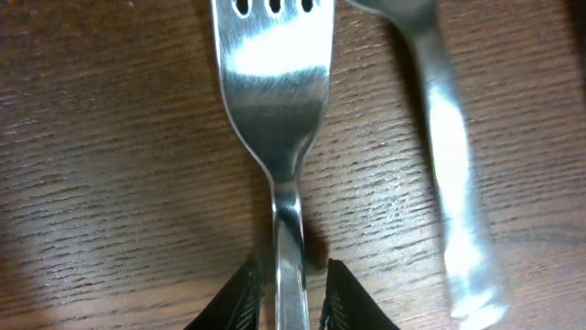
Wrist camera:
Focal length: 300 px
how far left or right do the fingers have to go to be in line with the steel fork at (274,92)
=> Left: 0.3 cm.
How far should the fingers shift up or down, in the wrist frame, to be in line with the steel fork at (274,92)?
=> Up: 5.8 cm.
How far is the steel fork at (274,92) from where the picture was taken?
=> 6.6 cm.
